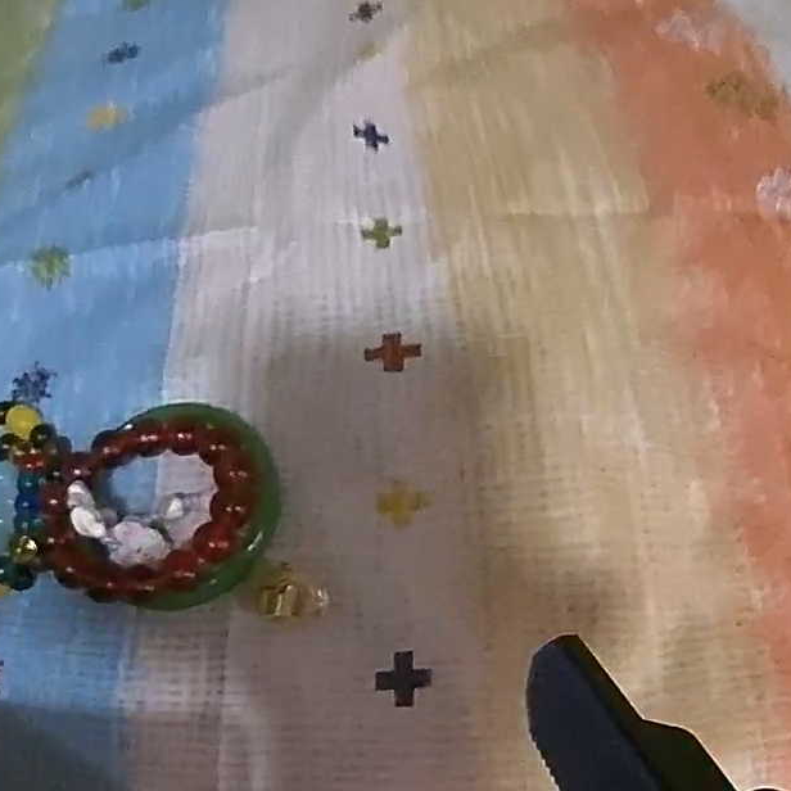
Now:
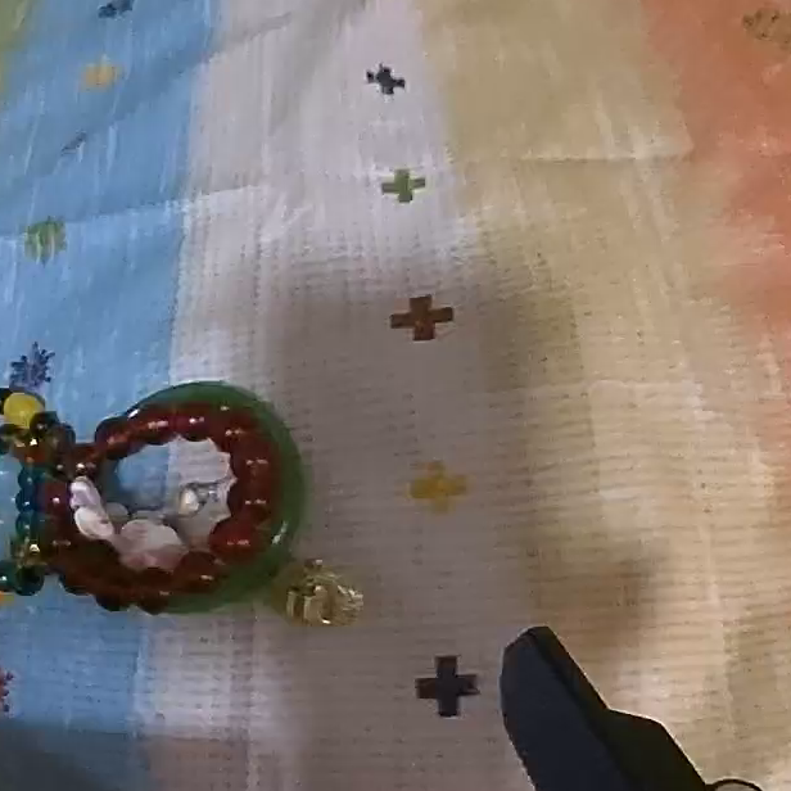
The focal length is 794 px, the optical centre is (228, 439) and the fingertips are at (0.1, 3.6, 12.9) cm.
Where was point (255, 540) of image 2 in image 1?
[234, 543]
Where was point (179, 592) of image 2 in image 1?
[162, 588]
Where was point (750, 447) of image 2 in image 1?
[689, 475]
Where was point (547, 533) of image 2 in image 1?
[498, 545]
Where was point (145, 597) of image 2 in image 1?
[132, 591]
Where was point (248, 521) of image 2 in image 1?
[228, 526]
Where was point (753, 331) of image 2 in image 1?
[696, 372]
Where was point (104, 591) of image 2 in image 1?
[94, 584]
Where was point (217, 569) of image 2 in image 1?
[199, 568]
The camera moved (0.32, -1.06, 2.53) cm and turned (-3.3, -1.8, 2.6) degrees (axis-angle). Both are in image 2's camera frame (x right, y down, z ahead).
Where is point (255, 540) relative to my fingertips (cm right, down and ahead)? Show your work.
Same point in image 1: (234, 543)
Lens distortion: small
Without the rotation = (234, 543) rotated by (3.3, 1.8, -2.6) degrees = (263, 496)
Shift in y = 496 − 540 = -44 px
Pixels from centre = 496 − 439 = 57 px
Depth = (focal length × move down − pixels from centre × move ahead) / shift = (794 × (-1.06) − 57 × 2.53) / (-44) = (-841.64 − 144.21) / (-44) = -985.85 / (-44) = 22.4 cm
Right of the camera = (x − centre x) × depth / focal length = (255 − 228) × 22.4 / 794 = 0.8 cm
Down from the camera = (y − centre y) × depth / focal length = (540 − 439) × 22.4 / 794 = 2.8 cm
Offset = (right, down, depth) − fingertips = (0.8, 2.8, 22.4) − (0.1, 3.6, 12.9) = (0.7, -0.8, 9.5) cm
If I closed now, would that point be between the fingertips? no
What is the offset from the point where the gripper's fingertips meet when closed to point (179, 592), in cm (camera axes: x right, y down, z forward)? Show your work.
Same point in image 1: (162, 588)
Lens distortion: small
Without the rotation = (162, 588) rotated by (3.3, 1.8, -2.6) degrees = (193, 543)
Shift in y = 543 − 592 = -49 px
Pixels from centre = 543 − 439 = 104 px
Depth = (focal length × move down − pixels from centre × move ahead) / shift = (794 × (-1.06) − 104 × 2.53) / (-49) = (-841.64 − 263.12) / (-49) = -1104.76 / (-49) = 22.5 cm
Right of the camera = (x − centre x) × depth / focal length = (179 − 228) × 22.5 / 794 = -1.4 cm
Down from the camera = (y − centre y) × depth / focal length = (592 − 439) × 22.5 / 794 = 4.3 cm
Offset = (right, down, depth) − fingertips = (-1.4, 4.3, 22.5) − (0.1, 3.6, 12.9) = (-1.5, 0.7, 9.6) cm
If I closed now, would that point be between the fingertips? no
